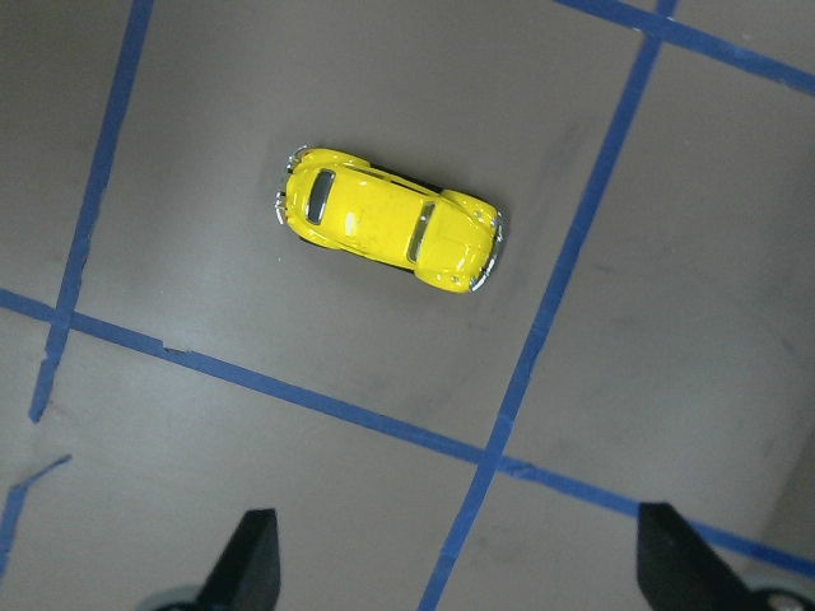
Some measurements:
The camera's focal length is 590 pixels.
Operator: L/R offset to the car from the tips, in cm? A rough figure will do. Reply in plain English.
Robot: I'd say 4 cm left.
Operator: Along the gripper's axis, how far is the car ahead of the jaws, in cm? A rough figure will do. Reply in plain English.
Robot: 13 cm in the pointing direction.
Operator: up or down in the cam view to aim at the car
Reply in plain English.
Robot: Camera frame says up.
